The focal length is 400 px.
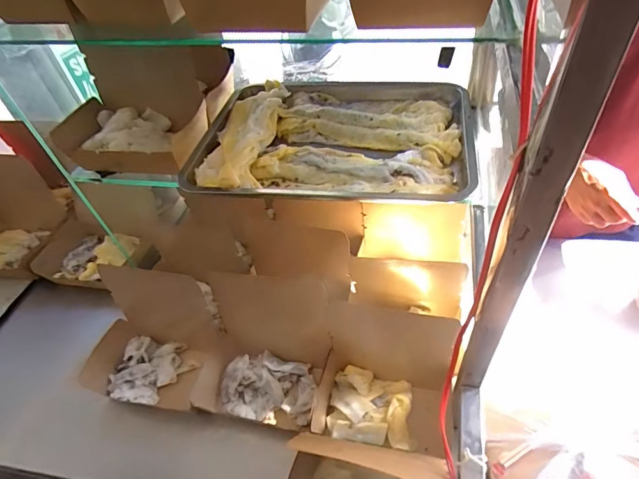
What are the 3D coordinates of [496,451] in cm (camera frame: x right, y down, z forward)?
(23.7, 28.2, 52.1)

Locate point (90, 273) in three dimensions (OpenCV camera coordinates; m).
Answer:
(-0.442, 0.066, 0.826)

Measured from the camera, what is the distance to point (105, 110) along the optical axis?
2.142 feet

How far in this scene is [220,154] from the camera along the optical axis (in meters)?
0.551

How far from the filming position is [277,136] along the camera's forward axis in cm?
63.0

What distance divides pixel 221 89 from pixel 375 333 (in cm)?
46.0

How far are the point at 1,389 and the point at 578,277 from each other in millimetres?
1068

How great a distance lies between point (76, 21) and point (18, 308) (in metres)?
0.612

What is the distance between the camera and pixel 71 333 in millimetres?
811

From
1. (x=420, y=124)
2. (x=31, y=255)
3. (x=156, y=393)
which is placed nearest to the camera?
(x=420, y=124)

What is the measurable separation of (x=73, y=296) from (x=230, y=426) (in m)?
0.466

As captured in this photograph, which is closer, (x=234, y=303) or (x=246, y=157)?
(x=246, y=157)

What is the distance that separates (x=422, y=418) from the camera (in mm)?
589

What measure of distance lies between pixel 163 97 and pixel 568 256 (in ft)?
2.694

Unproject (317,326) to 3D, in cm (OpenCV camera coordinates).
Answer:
(-0.1, 14.2, 66.4)

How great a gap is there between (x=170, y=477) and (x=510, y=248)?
0.574 m

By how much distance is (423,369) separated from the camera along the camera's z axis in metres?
0.637

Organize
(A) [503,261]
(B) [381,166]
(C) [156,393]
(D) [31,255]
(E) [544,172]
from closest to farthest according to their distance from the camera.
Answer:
1. (E) [544,172]
2. (A) [503,261]
3. (B) [381,166]
4. (C) [156,393]
5. (D) [31,255]

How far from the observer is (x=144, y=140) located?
62.6 centimetres

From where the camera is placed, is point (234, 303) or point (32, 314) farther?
point (32, 314)

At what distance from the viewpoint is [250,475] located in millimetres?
578

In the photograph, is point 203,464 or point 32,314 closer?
point 203,464

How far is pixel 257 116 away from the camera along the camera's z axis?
614mm
